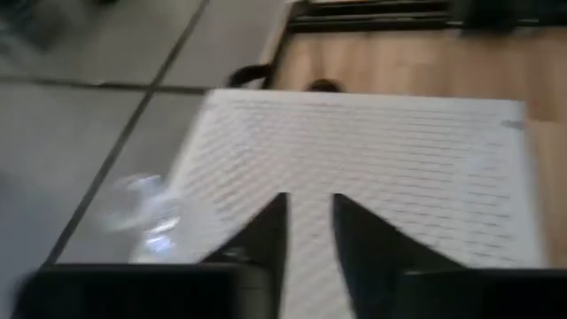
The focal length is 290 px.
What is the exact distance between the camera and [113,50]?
205.9 centimetres

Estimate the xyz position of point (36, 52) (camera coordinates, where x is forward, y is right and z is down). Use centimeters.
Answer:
(222.6, -195.1, -85.7)

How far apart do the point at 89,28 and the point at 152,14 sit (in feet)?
1.766

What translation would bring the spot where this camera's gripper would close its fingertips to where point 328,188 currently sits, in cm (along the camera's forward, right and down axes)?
(12.3, 2.4, 0.2)

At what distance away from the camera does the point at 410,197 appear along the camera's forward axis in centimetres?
21.7

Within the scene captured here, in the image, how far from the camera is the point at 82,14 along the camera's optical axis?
7.718ft

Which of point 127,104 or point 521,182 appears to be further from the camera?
point 127,104

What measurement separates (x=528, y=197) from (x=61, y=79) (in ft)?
8.605

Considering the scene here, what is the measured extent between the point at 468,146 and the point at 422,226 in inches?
3.03

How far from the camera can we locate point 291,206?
231 millimetres

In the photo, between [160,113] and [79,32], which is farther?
[79,32]

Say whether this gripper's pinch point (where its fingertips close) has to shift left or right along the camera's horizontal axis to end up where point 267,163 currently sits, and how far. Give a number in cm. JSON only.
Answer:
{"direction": "left", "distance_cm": 2.6}

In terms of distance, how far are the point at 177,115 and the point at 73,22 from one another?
1561 mm

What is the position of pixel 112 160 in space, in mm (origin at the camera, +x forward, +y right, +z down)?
(1604, -972, -7)

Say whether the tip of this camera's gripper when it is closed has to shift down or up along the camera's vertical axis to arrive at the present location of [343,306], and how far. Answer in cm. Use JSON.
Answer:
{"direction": "down", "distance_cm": 7.9}

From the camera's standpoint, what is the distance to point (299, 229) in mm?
222

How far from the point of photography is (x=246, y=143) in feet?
0.868

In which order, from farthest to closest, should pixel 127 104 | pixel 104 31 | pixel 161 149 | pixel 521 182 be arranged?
pixel 104 31, pixel 127 104, pixel 161 149, pixel 521 182

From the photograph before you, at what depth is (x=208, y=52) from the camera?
186.1 cm

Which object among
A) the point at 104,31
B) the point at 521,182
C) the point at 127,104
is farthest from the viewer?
the point at 104,31

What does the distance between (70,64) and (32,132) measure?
0.586 m

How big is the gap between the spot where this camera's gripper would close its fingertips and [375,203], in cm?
12.5

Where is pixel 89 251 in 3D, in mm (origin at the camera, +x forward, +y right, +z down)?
(1372, -950, 431)

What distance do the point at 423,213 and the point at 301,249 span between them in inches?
3.70

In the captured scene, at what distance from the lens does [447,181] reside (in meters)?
0.217

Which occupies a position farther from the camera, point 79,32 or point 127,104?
point 79,32

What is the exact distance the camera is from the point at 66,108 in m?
1.878
